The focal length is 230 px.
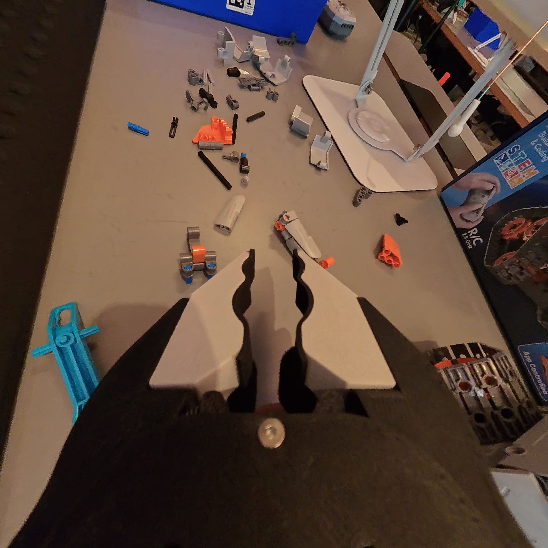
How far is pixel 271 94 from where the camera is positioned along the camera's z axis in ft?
0.956

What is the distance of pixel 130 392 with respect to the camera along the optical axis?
6.0 cm

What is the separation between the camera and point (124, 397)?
0.059 metres

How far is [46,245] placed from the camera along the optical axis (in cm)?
14.2

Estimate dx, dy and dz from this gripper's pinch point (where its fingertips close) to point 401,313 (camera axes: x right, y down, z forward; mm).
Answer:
(124, 53, 72)

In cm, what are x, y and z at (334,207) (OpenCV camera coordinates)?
(6.8, -7.4, 25.6)

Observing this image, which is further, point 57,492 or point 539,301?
point 539,301

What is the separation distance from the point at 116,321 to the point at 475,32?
9.351 feet

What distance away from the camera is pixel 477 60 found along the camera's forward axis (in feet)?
4.595

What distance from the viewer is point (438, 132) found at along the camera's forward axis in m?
0.289

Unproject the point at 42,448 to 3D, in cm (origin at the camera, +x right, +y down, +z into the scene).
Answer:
(-11.2, 8.4, 11.1)

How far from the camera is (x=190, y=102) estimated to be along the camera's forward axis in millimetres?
245

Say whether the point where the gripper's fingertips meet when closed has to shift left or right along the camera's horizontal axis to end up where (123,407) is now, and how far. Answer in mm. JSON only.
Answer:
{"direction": "left", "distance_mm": 38}

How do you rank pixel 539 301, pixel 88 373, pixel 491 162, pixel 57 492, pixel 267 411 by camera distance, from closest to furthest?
pixel 57 492
pixel 88 373
pixel 267 411
pixel 539 301
pixel 491 162

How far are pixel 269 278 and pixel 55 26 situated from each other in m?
0.282

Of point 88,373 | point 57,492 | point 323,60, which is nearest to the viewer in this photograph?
point 57,492

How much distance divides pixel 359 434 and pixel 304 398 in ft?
0.403

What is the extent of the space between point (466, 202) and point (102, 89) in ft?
1.415

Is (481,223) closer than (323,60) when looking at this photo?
Yes

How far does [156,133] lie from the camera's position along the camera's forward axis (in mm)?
214

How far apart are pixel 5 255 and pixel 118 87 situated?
19.4cm

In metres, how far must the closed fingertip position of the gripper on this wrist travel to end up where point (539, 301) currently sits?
0.285

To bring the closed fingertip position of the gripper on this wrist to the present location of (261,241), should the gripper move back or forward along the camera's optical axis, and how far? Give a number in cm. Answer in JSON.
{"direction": "forward", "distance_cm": 5.2}

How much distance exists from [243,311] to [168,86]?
27.5 cm

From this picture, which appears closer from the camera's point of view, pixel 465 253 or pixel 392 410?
pixel 392 410

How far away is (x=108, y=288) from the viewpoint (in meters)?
0.149

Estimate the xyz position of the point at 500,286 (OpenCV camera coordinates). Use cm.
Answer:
(26.0, 1.5, 26.4)
